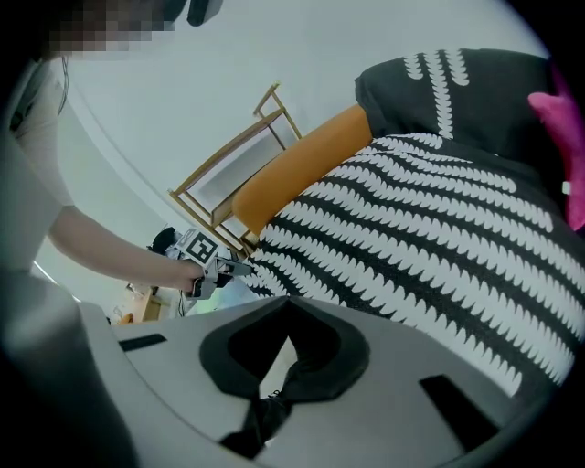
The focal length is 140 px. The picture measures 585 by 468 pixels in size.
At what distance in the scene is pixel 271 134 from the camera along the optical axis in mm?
849

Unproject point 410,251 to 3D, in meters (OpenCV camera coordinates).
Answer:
(0.177, 0.031, 0.168)

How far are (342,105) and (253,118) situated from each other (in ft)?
1.956

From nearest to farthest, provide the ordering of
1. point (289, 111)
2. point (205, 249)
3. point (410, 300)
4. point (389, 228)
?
point (410, 300) → point (389, 228) → point (205, 249) → point (289, 111)

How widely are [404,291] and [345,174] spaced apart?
0.260 m

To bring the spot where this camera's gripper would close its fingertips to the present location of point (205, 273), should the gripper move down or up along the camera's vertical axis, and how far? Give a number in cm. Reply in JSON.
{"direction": "down", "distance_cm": 4.4}

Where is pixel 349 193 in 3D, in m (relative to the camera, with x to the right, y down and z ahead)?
(0.124, -0.081, 0.279)

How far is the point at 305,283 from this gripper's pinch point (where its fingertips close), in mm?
151

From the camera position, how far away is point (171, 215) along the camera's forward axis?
72.8 centimetres

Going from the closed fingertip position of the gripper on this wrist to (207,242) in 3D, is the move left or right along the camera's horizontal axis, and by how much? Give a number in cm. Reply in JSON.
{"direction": "left", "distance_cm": 18.3}

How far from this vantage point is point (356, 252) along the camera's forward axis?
0.724ft

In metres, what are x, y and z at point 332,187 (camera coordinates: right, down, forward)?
(0.091, -0.098, 0.296)

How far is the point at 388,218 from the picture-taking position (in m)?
0.220

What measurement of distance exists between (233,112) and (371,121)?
83.5 centimetres

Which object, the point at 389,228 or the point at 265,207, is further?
the point at 265,207

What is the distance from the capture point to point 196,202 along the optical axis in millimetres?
693

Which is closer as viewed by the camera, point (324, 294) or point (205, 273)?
point (324, 294)

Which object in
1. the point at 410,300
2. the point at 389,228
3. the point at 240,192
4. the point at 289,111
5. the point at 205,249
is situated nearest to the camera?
the point at 410,300

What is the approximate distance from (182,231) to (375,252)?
1051mm

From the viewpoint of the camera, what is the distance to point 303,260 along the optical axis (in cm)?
27.1

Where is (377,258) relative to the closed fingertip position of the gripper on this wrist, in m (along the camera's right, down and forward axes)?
(0.142, -0.011, 0.089)

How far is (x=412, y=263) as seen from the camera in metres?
0.157

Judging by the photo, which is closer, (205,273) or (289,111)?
(205,273)

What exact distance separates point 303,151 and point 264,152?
0.668m

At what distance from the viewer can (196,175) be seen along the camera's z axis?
488 mm

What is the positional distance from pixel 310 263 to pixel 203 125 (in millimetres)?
1006

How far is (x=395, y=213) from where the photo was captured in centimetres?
21.7
